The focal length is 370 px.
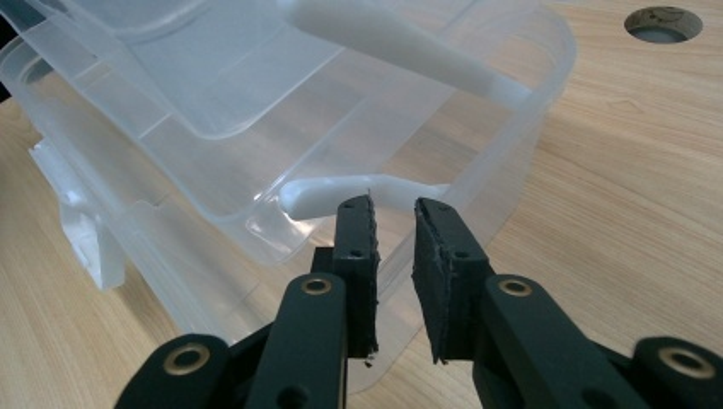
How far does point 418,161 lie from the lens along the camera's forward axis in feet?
0.849

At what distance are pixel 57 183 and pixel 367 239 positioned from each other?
167 millimetres

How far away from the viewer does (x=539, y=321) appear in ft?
0.198

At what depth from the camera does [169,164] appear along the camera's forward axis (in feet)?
0.993

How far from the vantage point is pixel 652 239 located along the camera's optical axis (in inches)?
7.79

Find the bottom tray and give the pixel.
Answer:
(510, 161)

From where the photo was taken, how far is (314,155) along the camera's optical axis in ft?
0.899

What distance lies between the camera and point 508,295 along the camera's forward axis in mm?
67

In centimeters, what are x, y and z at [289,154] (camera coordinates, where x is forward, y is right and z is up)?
(28.0, -5.4, 3.8)

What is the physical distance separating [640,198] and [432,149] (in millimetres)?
127

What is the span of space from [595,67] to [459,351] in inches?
11.29

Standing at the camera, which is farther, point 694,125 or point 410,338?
point 694,125

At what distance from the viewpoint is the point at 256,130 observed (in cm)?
30.3

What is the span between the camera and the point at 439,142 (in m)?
0.265

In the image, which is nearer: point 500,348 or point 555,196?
point 500,348

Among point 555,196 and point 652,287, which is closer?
point 652,287

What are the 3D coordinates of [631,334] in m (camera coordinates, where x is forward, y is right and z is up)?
(0.175, 0.129, -0.062)

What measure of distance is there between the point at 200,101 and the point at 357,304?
298 millimetres
